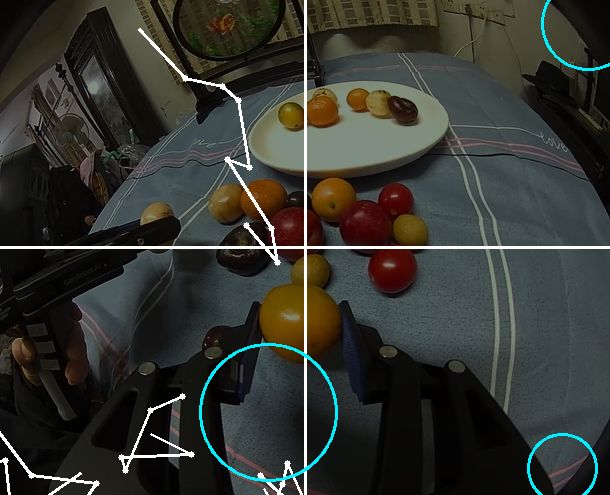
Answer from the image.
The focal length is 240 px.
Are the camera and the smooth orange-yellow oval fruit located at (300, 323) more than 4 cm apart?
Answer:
yes
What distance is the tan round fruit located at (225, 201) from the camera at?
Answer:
22.7 cm
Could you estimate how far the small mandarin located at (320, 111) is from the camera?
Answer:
27.3 cm
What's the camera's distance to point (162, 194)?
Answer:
33.6 cm
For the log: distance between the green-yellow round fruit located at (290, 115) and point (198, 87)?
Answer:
45.3 cm
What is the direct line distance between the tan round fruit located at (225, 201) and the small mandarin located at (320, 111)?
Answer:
17.6 cm
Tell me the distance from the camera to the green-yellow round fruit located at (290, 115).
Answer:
28.9 cm
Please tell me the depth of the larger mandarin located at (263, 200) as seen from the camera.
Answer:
20.4 cm
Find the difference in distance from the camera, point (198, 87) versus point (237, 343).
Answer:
42.1 cm
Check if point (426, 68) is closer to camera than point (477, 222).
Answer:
no
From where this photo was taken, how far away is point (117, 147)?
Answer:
131.3 cm
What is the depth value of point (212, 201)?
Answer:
23.3 cm
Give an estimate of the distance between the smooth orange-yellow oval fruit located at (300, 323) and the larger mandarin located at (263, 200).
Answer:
13.7 cm
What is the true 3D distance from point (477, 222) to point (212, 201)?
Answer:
25.4 cm
